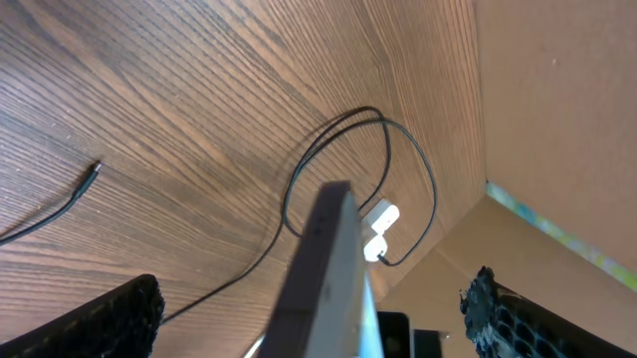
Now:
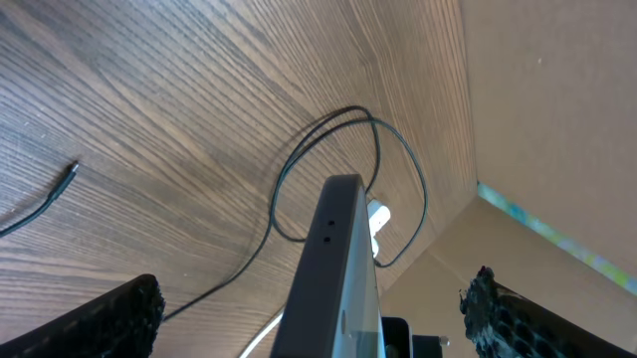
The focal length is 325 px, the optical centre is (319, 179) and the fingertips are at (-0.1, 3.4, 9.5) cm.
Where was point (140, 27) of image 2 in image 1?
[162, 31]
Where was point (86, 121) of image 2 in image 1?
[108, 123]
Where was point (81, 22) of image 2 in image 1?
[106, 27]
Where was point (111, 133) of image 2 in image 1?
[132, 134]
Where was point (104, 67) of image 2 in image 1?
[127, 70]
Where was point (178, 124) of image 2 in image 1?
[196, 125]
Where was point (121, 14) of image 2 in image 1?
[144, 19]
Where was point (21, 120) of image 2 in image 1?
[48, 122]
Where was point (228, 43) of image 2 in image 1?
[245, 46]
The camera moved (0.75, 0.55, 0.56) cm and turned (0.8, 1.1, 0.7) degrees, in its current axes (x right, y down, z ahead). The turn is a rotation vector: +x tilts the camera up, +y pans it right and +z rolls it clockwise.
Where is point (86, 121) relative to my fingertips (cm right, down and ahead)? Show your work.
Same point in image 1: (108, 123)
Lens distortion: small, but there's too little parallax to triangulate reliably
Depth by eye ≈ 25.5 cm
Right of the camera ≈ -18.6 cm
Down from the camera ≈ -4.6 cm
Offset = (right, down, depth) - fingertips = (-18.6, -4.6, 25.5) - (-0.1, 3.4, 9.5) = (-18.5, -8.0, 16.0) cm
Between the fingers? no
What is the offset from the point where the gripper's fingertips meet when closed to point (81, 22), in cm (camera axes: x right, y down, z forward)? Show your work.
Same point in image 1: (106, 27)
Lens distortion: small
With the camera's turn undone = (106, 27) rotated by (-0.8, -1.1, -0.7) degrees = (97, 33)
Parallax in x = 97 - 81 = 16 px
Pixels from centre = 97 - 319 = -222 px
Depth = (focal length * move right - pixels from centre * move ahead) / parallax = (325 * 0.75 - (-222) * 0.56) / 16 = (243.75 - (-124.32)) / 16 = 368.07 / 16 = 23.0 cm
Right of the camera ≈ -17.2 cm
Down from the camera ≈ -11.3 cm
Offset = (right, down, depth) - fingertips = (-17.2, -11.3, 23.0) - (-0.1, 3.4, 9.5) = (-17.1, -14.7, 13.5) cm
Between the fingers? no
